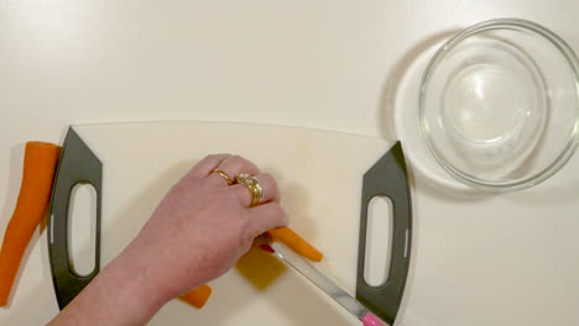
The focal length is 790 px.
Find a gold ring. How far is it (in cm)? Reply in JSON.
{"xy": [251, 187], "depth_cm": 67.9}
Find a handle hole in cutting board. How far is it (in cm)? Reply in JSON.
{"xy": [82, 229], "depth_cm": 76.0}
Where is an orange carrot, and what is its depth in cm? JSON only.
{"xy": [296, 242], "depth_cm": 71.5}
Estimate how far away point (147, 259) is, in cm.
62.7
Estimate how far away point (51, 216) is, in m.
0.748
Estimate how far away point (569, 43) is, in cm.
76.3
